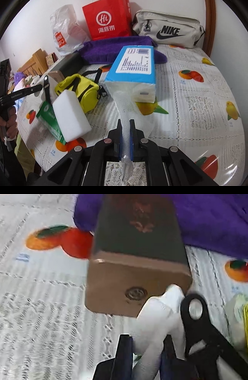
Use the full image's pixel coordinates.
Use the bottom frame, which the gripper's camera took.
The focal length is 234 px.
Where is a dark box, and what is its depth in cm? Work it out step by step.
Location: (138, 253)
Opposite edges: (91, 247), (188, 260)
Size in the image = √((188 − 91)² + (260 − 247)²) = 98 px
True size ≈ 7.5 cm
Depth = focal length × true size / size in the image = 234 × 7.5 / 98 = 17.9 cm
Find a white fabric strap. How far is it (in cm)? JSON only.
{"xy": [159, 323], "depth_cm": 12.3}
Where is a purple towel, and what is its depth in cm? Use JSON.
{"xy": [182, 204], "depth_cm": 37.4}
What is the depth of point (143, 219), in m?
0.205
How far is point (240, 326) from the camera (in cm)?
19.2
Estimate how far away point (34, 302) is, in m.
0.191
